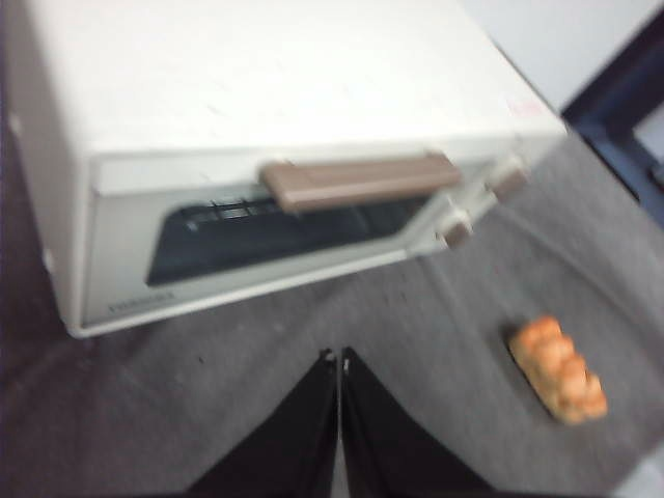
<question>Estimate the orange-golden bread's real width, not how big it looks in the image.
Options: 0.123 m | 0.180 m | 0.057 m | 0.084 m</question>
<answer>0.057 m</answer>
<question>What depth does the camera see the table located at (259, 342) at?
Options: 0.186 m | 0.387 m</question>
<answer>0.387 m</answer>
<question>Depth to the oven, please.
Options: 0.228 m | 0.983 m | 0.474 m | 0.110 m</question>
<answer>0.228 m</answer>
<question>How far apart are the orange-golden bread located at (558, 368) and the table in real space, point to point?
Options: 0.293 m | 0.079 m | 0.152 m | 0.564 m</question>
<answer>0.293 m</answer>
